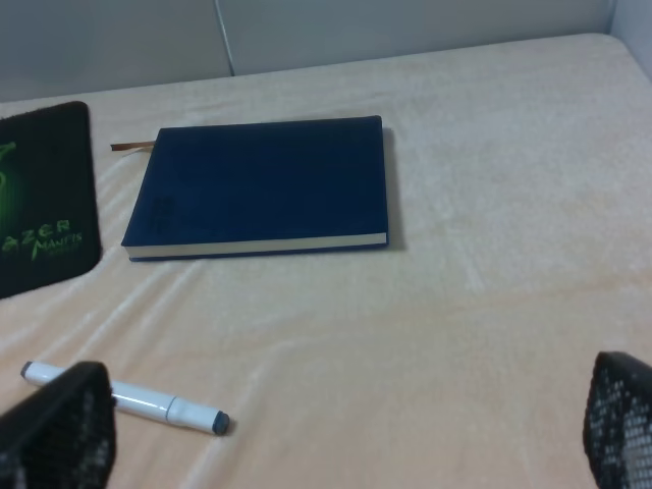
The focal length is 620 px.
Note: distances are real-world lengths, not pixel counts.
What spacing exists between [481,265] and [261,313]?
0.551 ft

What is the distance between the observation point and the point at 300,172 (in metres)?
0.532

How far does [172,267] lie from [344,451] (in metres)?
0.207

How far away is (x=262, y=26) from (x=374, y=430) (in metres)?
0.445

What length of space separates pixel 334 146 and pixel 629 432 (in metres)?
0.464

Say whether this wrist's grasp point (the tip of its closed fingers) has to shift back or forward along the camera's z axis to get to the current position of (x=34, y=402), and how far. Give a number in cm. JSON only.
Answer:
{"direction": "back", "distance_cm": 2.1}

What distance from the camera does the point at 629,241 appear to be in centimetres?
46.8

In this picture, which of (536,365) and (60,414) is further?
(536,365)

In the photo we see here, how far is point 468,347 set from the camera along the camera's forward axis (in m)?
0.417

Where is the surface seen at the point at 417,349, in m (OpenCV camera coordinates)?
(0.060, 0.071, 0.420)

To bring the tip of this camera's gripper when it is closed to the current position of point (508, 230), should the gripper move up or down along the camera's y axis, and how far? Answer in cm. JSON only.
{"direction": "up", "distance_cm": 4.1}

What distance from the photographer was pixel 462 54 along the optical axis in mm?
669

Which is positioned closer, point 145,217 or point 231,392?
point 231,392

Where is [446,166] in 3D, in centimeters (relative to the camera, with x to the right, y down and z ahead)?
(10.4, -6.9, 54.7)

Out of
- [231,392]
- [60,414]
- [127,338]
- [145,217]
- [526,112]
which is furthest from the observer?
[526,112]

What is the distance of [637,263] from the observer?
45.4 centimetres

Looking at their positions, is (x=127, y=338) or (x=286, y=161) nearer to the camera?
(x=127, y=338)

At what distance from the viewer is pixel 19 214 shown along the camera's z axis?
549mm

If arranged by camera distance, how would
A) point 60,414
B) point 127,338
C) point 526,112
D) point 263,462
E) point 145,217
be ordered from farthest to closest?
point 526,112, point 145,217, point 127,338, point 263,462, point 60,414

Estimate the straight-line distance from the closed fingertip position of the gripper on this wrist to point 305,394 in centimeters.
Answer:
29.2

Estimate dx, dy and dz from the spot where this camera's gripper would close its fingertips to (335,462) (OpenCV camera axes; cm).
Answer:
(0.2, 9.9, 25.1)

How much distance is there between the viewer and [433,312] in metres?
0.440

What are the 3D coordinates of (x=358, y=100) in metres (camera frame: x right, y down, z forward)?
(0.030, -0.147, 0.630)

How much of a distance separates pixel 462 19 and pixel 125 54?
0.357 meters

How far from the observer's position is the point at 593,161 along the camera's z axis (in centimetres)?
53.5

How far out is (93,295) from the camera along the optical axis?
0.480m

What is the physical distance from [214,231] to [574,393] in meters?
0.283
